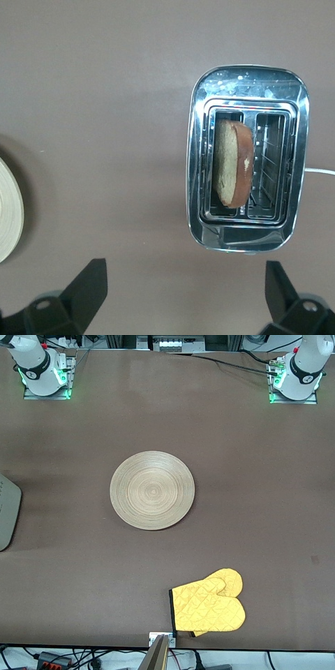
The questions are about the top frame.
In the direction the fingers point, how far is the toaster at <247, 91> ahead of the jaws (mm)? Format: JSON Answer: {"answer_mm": 185}
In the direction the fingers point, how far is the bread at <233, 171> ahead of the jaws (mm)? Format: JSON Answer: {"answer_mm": 160}
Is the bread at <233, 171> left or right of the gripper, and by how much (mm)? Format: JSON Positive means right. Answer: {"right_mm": 43}
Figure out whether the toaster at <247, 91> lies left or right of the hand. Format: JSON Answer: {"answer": "right"}
